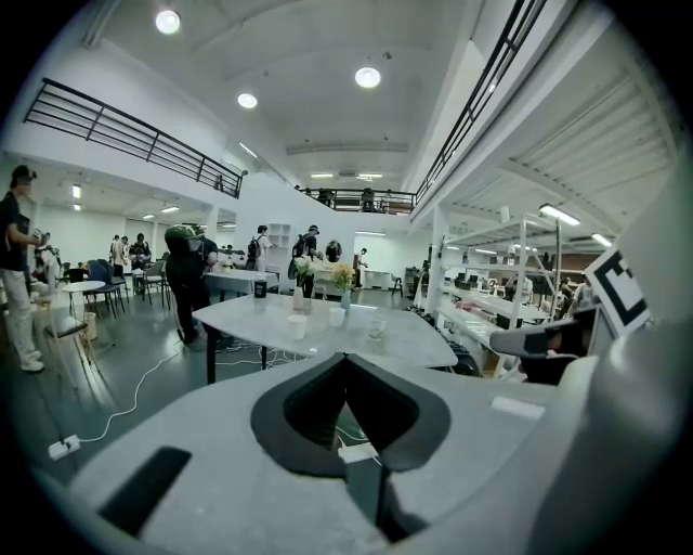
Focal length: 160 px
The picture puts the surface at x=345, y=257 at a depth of 14 ft.
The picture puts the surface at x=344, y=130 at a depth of 15 ft.
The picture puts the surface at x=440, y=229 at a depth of 10 ft.
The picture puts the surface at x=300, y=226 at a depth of 14 ft.
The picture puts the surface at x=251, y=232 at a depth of 14 ft.
